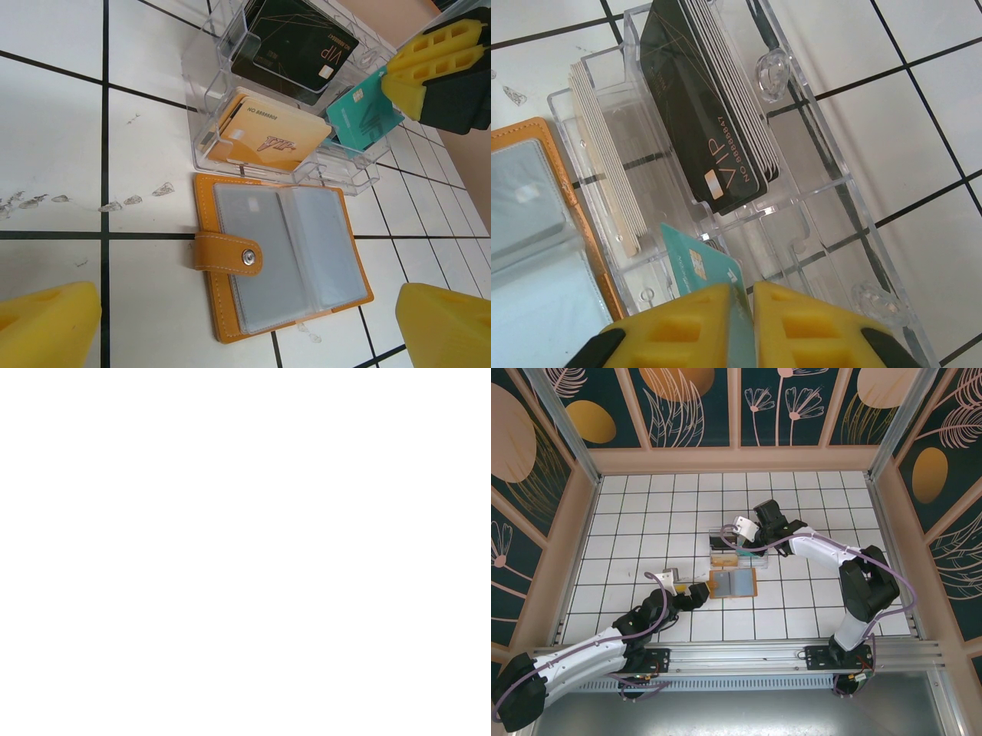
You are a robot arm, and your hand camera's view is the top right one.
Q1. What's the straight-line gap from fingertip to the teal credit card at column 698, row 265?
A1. Approx. 2.4 centimetres.

